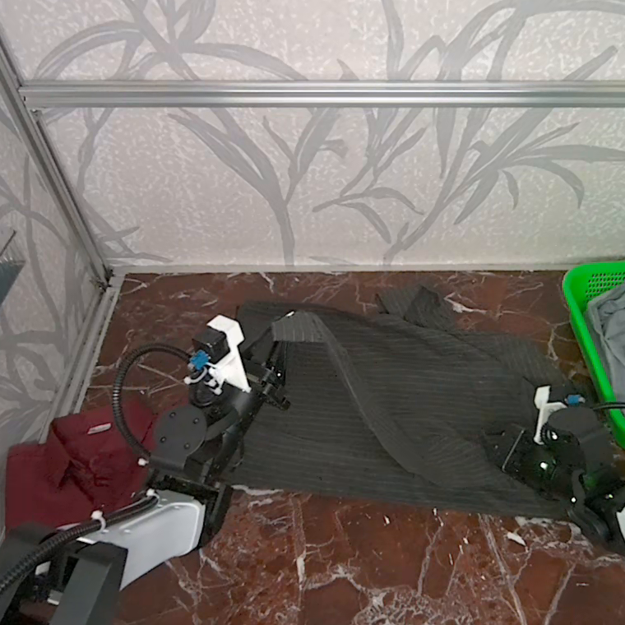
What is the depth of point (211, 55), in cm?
94.7
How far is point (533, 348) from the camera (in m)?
1.108
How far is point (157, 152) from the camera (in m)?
1.081
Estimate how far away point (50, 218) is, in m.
1.110
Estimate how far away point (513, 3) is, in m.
0.888
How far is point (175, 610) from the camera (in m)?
0.832
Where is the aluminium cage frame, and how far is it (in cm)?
(32, 100), 96.5 cm
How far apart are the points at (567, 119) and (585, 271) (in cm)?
27.3
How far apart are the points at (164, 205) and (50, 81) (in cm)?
28.1
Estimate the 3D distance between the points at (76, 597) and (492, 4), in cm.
90.1
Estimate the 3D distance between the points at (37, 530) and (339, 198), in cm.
81.8
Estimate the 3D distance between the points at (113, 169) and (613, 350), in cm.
94.9
